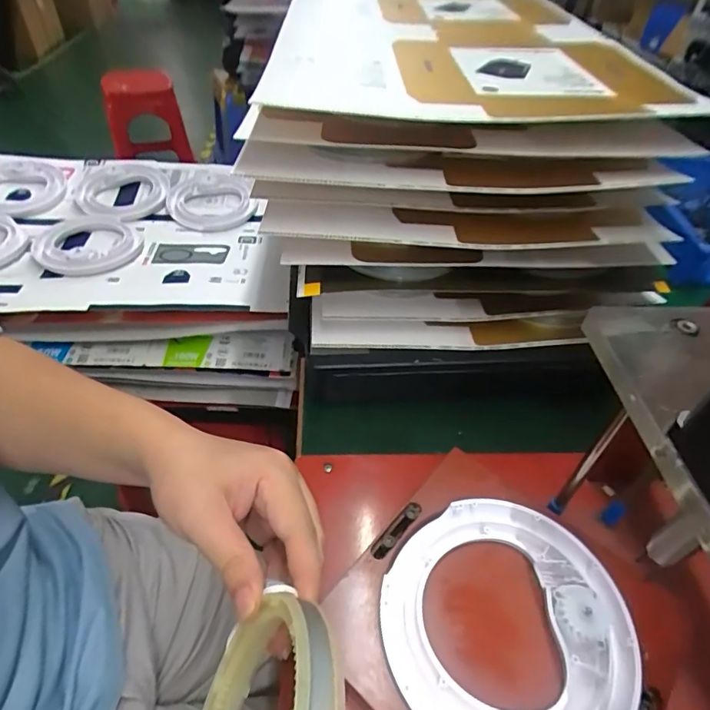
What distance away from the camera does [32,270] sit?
58.8 centimetres

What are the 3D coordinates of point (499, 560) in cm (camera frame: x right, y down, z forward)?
(8.8, 12.4, 28.5)

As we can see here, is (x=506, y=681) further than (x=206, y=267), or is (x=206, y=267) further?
(x=206, y=267)

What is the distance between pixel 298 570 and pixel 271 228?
0.753ft

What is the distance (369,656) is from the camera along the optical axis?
247mm

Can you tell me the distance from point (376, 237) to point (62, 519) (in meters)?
0.455

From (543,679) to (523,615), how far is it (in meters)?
0.031

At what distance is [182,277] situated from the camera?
607mm

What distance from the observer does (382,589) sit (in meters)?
0.266

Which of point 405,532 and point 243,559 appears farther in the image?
point 405,532

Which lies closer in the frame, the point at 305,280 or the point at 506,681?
the point at 506,681

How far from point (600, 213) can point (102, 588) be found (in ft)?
1.820

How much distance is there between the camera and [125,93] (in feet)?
5.868

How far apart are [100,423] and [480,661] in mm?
287

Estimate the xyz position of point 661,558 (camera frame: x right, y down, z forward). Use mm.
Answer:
(125, 82, 191)

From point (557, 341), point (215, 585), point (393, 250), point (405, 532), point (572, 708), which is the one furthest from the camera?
point (215, 585)

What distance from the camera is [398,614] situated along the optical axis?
0.852ft

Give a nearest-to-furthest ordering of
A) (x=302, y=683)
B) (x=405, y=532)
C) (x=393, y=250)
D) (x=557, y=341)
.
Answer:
(x=302, y=683), (x=405, y=532), (x=393, y=250), (x=557, y=341)

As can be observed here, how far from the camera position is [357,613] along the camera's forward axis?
26.1 cm

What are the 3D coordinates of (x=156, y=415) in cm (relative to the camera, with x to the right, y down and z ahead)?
(-14.2, 4.3, 33.6)

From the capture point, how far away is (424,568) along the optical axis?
10.92 inches

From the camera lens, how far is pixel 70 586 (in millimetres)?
444

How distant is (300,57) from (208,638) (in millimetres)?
758
